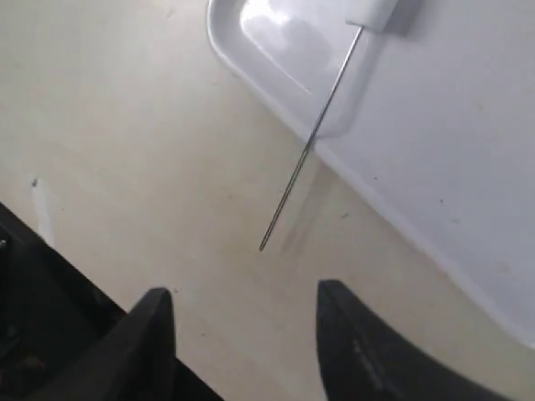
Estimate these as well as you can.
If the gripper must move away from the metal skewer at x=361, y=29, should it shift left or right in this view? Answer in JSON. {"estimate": "left"}
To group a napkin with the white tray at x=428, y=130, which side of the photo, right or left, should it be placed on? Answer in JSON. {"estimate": "right"}
